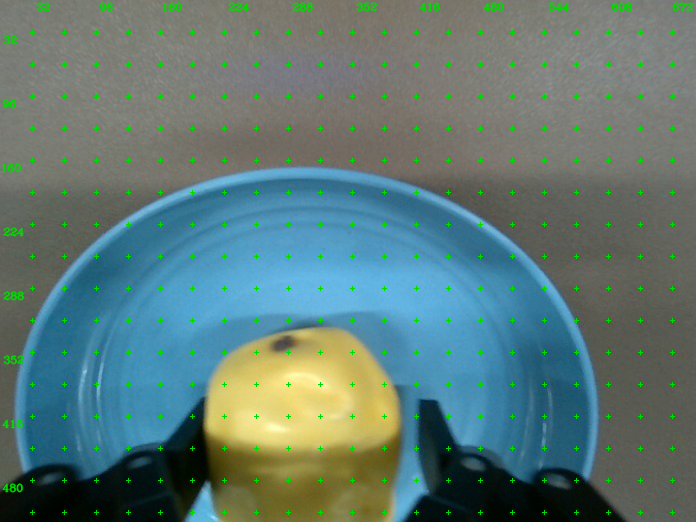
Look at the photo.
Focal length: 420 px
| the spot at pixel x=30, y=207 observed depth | 150 millimetres |
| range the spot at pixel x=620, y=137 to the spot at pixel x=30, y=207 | 213 millimetres |
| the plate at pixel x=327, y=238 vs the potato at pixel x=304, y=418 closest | The potato |
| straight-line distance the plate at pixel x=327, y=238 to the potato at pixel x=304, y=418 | 61 millimetres |
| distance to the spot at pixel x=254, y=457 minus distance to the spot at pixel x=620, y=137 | -27 millimetres |
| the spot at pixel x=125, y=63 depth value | 139 millimetres |
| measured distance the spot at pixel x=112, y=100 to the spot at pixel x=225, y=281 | 72 millimetres |
